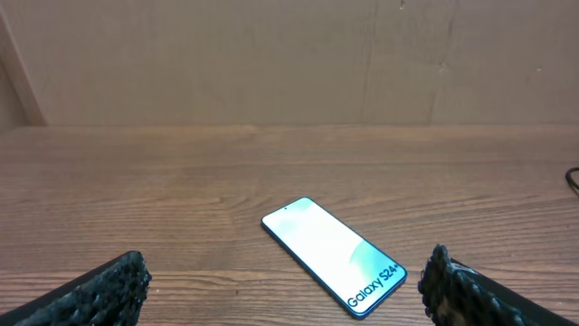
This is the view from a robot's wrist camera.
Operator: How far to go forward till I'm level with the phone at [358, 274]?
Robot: approx. 13.6 cm
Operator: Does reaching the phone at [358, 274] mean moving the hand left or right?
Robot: right
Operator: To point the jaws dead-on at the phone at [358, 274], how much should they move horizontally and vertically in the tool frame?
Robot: 6.6 cm to the right / 14.8 cm down
